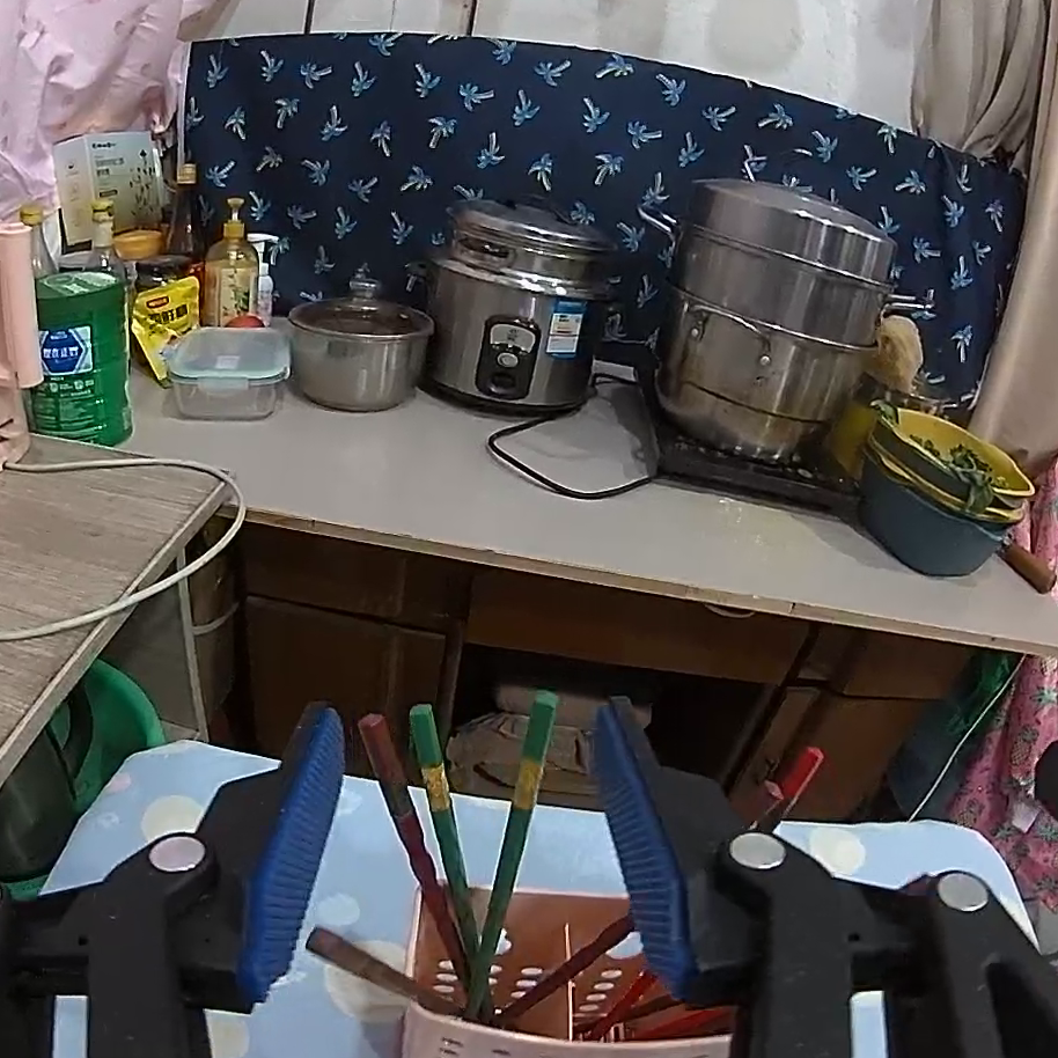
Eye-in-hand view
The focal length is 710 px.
If a robot asked for the leftmost of the lid and the rice cooker picked the lid, did it make a mistake?
1) yes 2) no
2) no

After the rice cooker and the lid trade places, the rice cooker ends up on which side of where it started in the image, left or right?
1) right 2) left
2) left

To blur out the part of the tall steamer pot @ x=771, y=318 for privacy, which half of the image can stay sharp, left or right?
1) right 2) left
2) left

